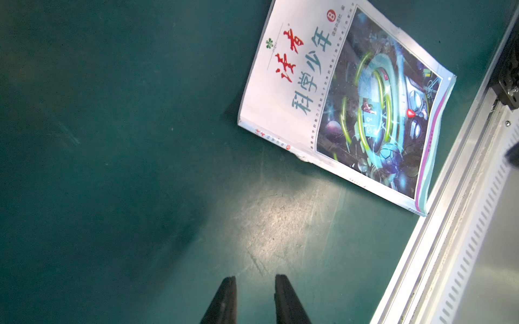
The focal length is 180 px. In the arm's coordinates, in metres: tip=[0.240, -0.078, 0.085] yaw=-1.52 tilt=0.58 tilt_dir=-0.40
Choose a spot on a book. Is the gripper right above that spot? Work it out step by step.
Book: pixel (346, 93)
Going straight down, the gripper lands at: (235, 230)
Error right in the picture ≈ 0.119 m
Error up in the picture ≈ 0.129 m
Picture right, in the arm's axes = (cos(yaw), sin(yaw)) = (cos(-1.52), sin(-1.52)) = (0.051, -0.999)
Picture up, in the arm's axes = (-sin(yaw), cos(yaw)) = (0.999, 0.051)
Move = error right * picture right + error up * picture up = 0.119 * (0.051, -0.999) + 0.129 * (0.999, 0.051) = (0.135, -0.112) m
New position = tip + move = (0.240, -0.078) + (0.135, -0.112) = (0.375, -0.190) m
Length of the move = sqrt(0.135^2 + (-0.112)^2) = 0.175 m
Lined up (within 0.02 m)? 0.175 >= 0.02, so no
